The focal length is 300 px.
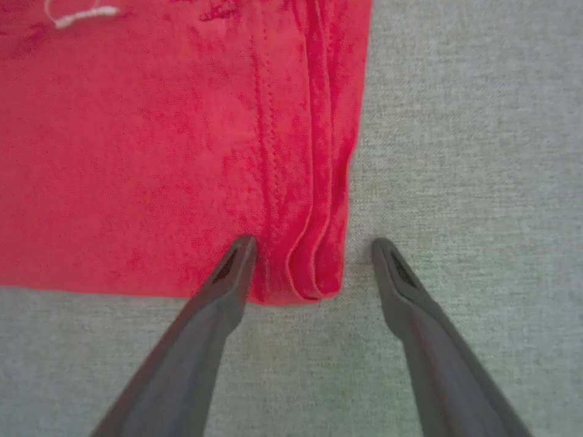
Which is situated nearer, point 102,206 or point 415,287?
point 415,287

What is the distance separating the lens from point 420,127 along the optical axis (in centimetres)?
9.6

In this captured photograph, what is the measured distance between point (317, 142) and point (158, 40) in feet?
0.219

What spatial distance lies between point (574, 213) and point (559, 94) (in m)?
0.039

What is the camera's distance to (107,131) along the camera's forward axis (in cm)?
10.9

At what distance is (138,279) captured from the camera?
0.110 metres

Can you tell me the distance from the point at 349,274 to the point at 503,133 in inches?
2.66

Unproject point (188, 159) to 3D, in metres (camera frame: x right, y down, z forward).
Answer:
(-0.036, -0.021, 0.107)

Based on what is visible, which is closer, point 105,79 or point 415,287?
point 415,287

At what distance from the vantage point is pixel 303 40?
10.0 centimetres

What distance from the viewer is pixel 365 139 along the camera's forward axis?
0.098m

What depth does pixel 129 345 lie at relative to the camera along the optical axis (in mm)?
108

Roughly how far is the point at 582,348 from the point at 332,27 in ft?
0.438

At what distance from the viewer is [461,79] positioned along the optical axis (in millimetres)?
96

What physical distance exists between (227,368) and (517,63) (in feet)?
0.463

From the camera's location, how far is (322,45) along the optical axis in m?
0.099

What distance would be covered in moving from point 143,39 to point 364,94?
8.0cm

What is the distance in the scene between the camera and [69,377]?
0.367 ft

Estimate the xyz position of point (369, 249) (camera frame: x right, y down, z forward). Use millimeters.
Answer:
(26, 10, 98)

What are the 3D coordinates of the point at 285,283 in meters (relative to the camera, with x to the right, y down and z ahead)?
(-0.002, 0.022, 0.100)
